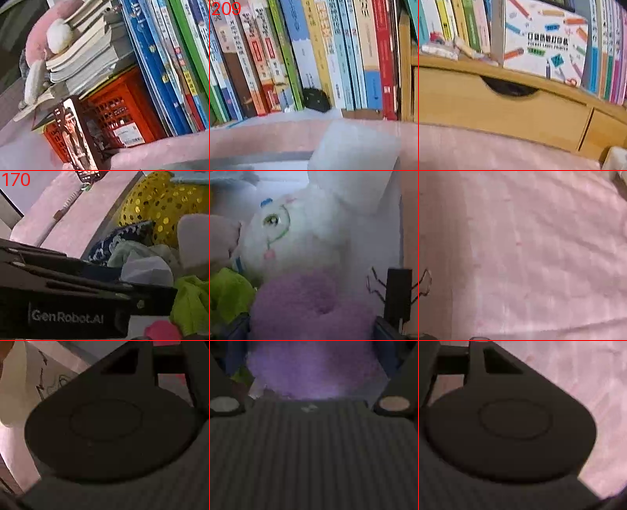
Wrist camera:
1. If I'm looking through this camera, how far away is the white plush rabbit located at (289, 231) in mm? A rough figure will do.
190 mm
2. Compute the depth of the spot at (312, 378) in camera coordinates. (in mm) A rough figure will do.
113 mm
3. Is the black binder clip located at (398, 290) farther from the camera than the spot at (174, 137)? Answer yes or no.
no
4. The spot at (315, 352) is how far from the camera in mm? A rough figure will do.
115 mm
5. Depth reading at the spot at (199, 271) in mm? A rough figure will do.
202 mm
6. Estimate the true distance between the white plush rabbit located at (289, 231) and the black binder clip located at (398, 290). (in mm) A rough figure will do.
79 mm
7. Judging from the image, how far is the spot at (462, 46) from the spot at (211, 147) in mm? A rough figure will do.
336 mm
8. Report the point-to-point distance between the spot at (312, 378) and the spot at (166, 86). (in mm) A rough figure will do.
420 mm
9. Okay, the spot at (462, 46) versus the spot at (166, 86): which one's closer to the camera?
the spot at (462, 46)
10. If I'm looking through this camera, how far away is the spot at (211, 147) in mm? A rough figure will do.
356 mm
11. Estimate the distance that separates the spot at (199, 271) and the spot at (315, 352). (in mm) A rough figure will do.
123 mm
